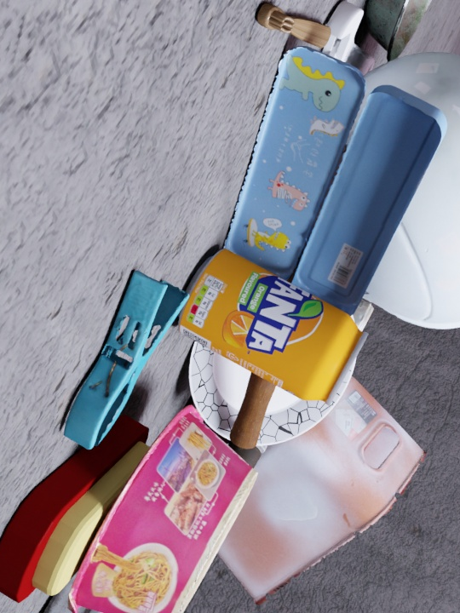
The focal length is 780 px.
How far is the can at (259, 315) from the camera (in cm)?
63.5
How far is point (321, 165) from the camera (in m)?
0.587
